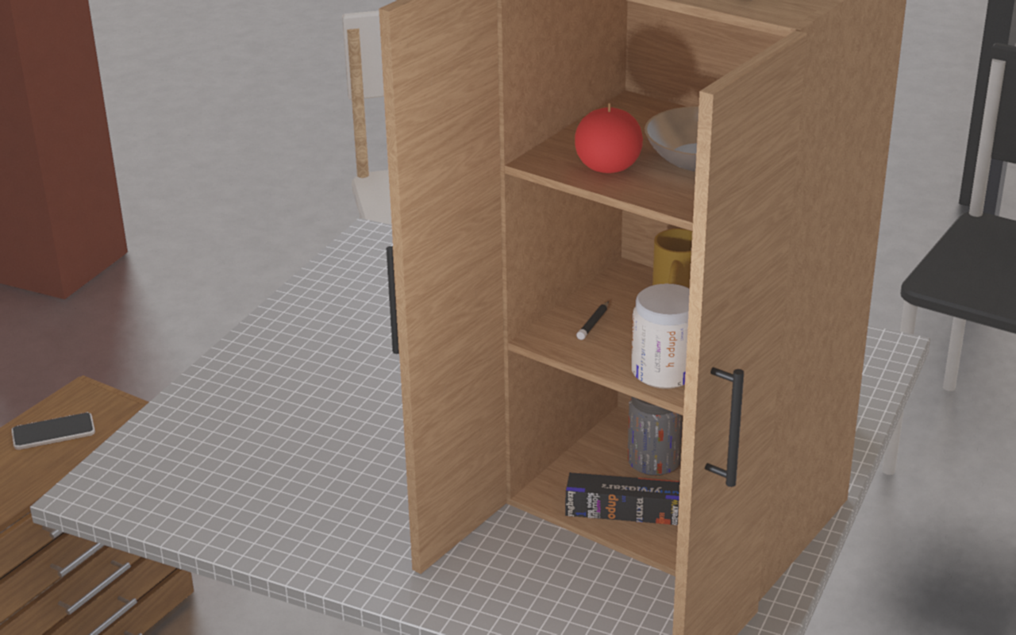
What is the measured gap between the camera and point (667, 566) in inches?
79.91

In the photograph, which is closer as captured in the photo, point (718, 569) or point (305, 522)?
point (718, 569)

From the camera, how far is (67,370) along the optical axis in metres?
3.92

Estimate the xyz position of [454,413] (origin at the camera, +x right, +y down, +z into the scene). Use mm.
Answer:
(-66, 118, 1983)

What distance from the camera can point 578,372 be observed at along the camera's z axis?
1972 millimetres

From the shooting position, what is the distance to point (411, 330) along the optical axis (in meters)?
1.85

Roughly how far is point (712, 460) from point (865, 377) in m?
0.76

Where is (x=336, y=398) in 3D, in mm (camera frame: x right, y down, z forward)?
(-252, 119, 2377)

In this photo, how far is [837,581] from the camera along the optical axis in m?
3.22

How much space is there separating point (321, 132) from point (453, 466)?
3177mm

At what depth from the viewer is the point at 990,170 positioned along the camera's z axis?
4025 millimetres

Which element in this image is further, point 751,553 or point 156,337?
point 156,337

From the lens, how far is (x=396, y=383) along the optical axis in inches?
94.82

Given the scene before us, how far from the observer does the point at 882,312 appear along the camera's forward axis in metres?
4.09

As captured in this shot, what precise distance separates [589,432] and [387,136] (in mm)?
698

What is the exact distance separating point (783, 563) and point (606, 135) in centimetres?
59.5

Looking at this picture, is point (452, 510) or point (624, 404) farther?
point (624, 404)
